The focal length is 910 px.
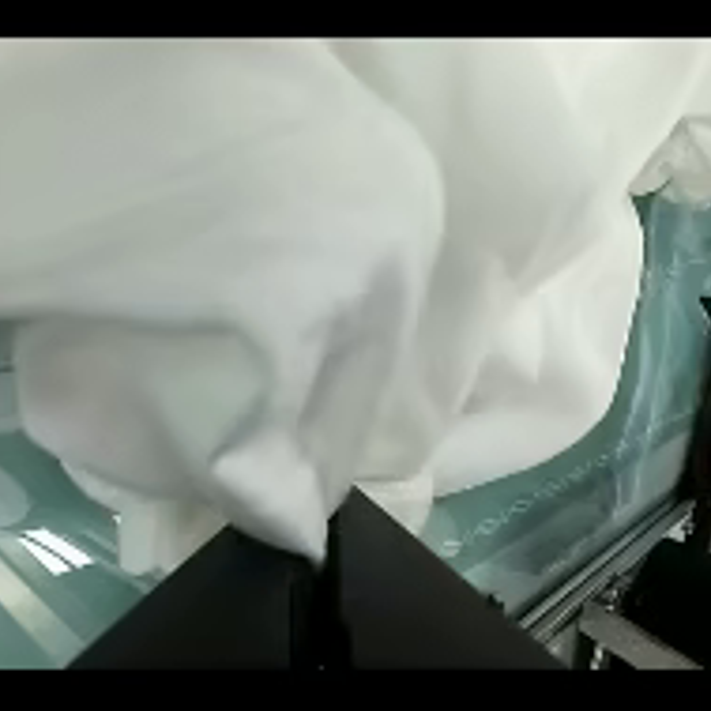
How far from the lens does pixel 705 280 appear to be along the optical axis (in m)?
0.600

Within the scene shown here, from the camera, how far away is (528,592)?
48.9cm

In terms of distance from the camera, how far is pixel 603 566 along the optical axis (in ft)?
1.916

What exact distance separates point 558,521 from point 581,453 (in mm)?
39

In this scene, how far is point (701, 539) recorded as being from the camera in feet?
2.528

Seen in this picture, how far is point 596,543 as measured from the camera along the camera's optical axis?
567mm

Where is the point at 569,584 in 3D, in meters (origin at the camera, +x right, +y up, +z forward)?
(0.127, -0.137, 0.539)

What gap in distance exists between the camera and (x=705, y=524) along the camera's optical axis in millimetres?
769

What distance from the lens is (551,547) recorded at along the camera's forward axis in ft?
1.640

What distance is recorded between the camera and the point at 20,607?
20.4cm

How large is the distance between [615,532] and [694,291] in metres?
0.164

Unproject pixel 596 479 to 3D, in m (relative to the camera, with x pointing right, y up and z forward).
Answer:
(0.141, -0.073, 0.534)

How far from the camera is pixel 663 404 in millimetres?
606

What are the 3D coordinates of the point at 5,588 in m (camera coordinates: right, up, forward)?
(-0.078, -0.052, 0.199)
